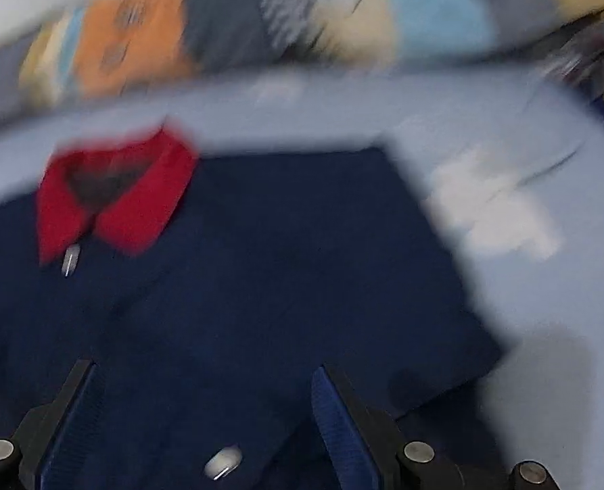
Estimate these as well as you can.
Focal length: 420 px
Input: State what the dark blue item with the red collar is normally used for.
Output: It is normally worn as clothing on the upper body.
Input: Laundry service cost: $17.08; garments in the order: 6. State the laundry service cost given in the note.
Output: The laundry service cost is $17.08.
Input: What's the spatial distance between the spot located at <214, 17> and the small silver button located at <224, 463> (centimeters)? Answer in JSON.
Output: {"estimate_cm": 49.7}
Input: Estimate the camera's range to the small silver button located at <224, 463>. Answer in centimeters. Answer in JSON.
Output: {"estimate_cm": 19.8}
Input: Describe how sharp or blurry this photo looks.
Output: The photo is noticeably blurry, with soft edges throughout.
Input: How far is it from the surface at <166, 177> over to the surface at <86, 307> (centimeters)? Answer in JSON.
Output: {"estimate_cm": 13.7}
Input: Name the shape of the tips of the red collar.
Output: Pointed, roughly triangular
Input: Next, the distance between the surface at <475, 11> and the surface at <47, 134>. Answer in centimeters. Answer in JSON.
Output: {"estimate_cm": 62.5}
